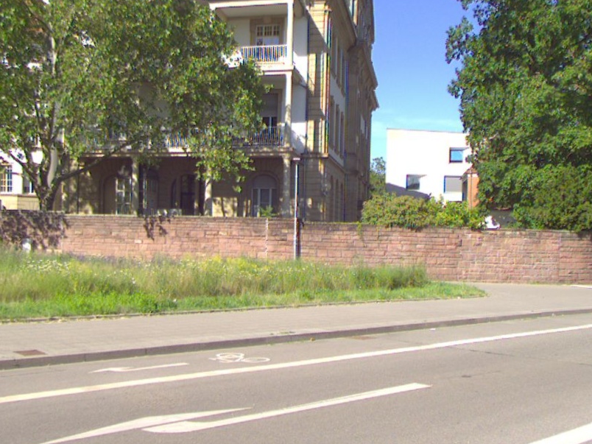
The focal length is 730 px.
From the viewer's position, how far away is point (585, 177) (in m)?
34.0

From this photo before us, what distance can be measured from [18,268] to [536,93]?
83.8ft

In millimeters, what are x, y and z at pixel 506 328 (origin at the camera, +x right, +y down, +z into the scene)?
(4210, 2087, 15219)

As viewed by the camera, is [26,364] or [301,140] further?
[301,140]

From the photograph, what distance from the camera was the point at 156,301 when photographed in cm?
1446

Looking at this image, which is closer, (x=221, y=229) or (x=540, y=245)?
(x=221, y=229)

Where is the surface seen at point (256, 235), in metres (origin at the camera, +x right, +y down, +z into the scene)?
(-1.68, 0.53, 30.21)

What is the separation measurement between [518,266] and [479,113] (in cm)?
1182

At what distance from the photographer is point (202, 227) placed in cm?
3041

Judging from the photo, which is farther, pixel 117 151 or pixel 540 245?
pixel 117 151

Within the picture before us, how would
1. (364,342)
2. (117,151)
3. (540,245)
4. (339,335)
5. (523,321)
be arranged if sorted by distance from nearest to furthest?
(364,342), (339,335), (523,321), (540,245), (117,151)

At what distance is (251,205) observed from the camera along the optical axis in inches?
1715

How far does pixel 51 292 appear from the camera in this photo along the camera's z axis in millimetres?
14197

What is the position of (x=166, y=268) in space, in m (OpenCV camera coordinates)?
(-3.36, 1.15, 18.51)

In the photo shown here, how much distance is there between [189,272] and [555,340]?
842cm

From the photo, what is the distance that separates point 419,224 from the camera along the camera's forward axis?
30776 millimetres

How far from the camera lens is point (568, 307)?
784 inches

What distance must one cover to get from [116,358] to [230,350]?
1.88 meters

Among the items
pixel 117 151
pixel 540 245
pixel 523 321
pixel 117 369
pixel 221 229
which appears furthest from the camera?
pixel 117 151

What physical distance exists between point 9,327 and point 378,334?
21.2 ft

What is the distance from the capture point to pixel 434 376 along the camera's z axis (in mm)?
8985

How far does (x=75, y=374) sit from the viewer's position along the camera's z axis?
8.45 meters

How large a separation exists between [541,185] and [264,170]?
15.8 m
